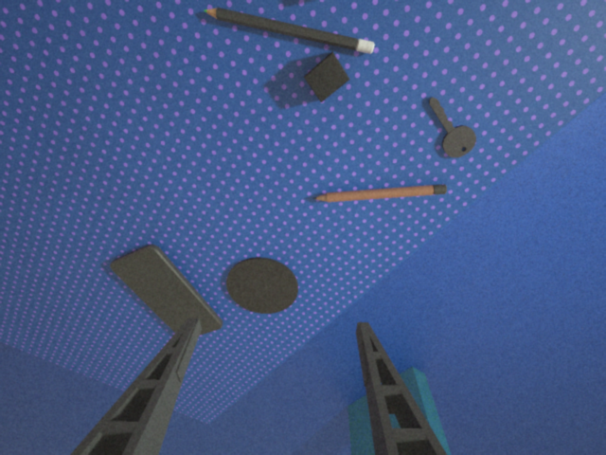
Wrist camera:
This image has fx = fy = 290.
In the real scene, the pencil at <291, 29> and the block at <327, 77> are separated by 4.1 cm, point to point.
distance from the coaster at <262, 285> to the pen at <383, 193> is roughly 17.3 cm
Seen from the camera, the key at <454, 134> lies at a depth of 24.4 cm.
As the crow flies, the key at <454, 134> to point <483, 21> is 7.8 cm.
The picture puts the block at <327, 77> at a depth of 21.5 cm.
From the phone at <165, 288> to point <355, 78> it is 30.3 cm.
Of the phone at <165, 288> and point <355, 78>, the shallower in depth is point <355, 78>.
The direct distance between point <90, 390> and point <165, 204> works out to 220.8 cm.
